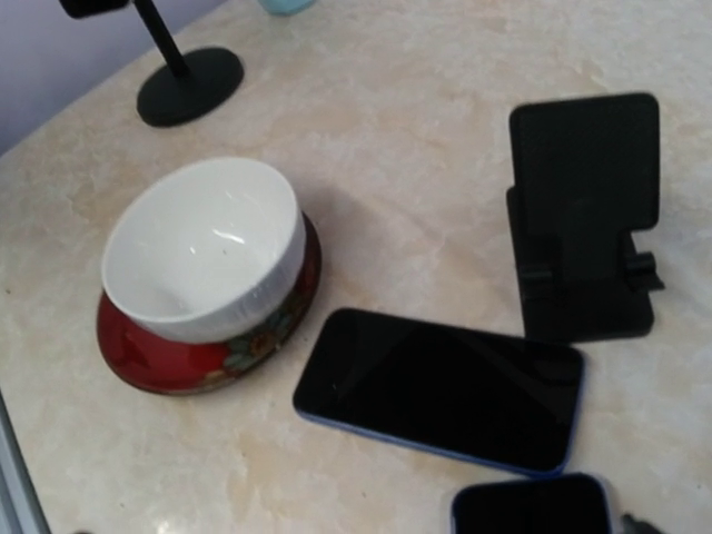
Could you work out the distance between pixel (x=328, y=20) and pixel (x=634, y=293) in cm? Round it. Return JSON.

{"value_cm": 42}

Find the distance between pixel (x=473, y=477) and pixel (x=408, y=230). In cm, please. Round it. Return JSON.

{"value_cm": 16}

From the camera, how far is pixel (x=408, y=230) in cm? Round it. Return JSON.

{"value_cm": 36}

